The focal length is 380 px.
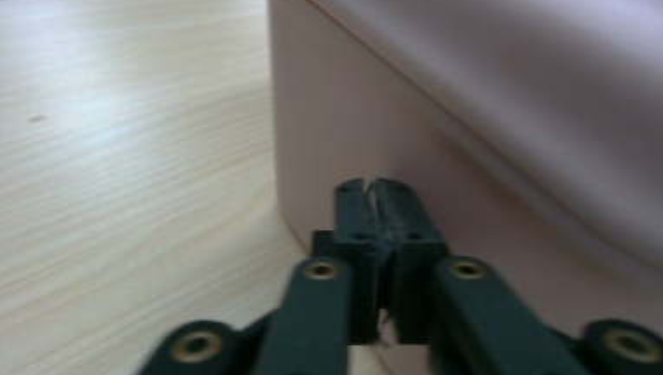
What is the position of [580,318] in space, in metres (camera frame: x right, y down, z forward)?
(0.048, 0.025, 0.071)

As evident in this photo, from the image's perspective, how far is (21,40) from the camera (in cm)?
30.9

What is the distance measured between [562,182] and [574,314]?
2.8cm

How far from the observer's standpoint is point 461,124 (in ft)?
0.251

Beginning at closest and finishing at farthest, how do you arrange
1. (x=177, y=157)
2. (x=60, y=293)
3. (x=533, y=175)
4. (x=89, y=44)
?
(x=533, y=175), (x=60, y=293), (x=177, y=157), (x=89, y=44)

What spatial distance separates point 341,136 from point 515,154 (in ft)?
0.227

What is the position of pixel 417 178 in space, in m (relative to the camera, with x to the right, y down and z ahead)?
(0.022, -0.002, 0.095)

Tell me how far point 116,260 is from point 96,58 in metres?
0.198

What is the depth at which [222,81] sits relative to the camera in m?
0.297

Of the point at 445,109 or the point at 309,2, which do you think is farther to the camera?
the point at 309,2

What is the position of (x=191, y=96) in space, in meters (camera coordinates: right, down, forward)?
(-0.103, -0.067, 0.279)

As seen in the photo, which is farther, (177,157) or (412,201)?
(177,157)

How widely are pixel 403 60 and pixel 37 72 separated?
1.030 feet

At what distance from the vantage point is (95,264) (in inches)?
7.23

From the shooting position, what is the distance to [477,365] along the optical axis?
52 mm

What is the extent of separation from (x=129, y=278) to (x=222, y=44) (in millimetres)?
230

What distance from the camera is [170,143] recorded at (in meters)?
0.244

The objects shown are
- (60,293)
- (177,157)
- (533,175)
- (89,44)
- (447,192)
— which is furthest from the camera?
(89,44)

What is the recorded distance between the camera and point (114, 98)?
269 mm

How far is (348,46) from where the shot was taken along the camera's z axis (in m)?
0.096

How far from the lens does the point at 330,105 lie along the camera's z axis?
0.126m

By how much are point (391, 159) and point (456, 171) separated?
2.2 cm

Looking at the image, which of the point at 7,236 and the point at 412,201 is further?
the point at 7,236
